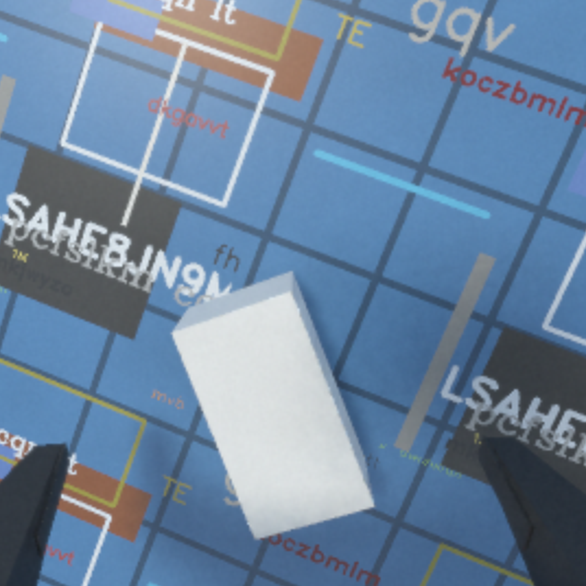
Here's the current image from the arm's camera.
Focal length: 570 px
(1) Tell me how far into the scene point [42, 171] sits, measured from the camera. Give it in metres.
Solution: Approximately 0.16m
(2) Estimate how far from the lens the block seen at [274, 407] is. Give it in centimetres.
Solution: Approximately 16cm
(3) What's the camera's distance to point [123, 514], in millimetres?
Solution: Approximately 193mm
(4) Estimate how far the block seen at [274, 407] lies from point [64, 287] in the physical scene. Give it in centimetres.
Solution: Approximately 8cm
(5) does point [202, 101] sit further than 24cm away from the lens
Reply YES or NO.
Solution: NO
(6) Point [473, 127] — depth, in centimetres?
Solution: Approximately 16cm
